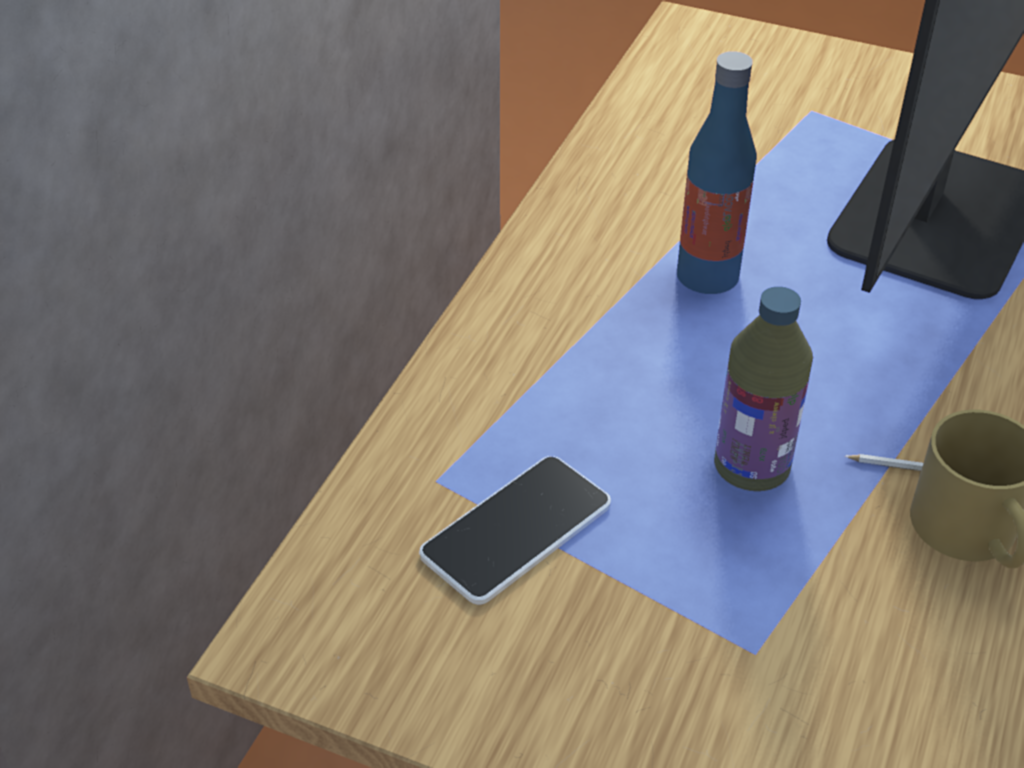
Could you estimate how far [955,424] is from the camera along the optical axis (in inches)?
44.35

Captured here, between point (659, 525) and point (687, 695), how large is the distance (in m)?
0.159

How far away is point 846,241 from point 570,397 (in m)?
0.342

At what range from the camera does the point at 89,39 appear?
1.089 metres

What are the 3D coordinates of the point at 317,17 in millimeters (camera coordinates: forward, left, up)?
(1414, 191, 359)

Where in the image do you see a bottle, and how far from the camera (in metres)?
[719, 184], 1.265 metres

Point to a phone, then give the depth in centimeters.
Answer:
(514,529), 113.0 centimeters

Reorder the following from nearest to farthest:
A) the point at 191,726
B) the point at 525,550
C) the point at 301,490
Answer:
the point at 525,550 < the point at 191,726 < the point at 301,490

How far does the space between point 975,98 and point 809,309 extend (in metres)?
0.253

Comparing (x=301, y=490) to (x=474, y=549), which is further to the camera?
(x=301, y=490)

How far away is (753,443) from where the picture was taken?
1.135 metres

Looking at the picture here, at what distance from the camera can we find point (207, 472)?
1463mm

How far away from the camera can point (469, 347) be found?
129.7cm

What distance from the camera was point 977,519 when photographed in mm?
1088

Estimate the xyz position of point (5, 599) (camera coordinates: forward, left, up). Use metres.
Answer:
(1.190, 0.418, -0.178)

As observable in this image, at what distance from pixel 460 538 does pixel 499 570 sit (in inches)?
1.73

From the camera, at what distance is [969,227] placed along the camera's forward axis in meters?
1.410

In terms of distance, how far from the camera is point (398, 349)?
1.864 meters

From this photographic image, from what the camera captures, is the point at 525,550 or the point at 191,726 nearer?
the point at 525,550
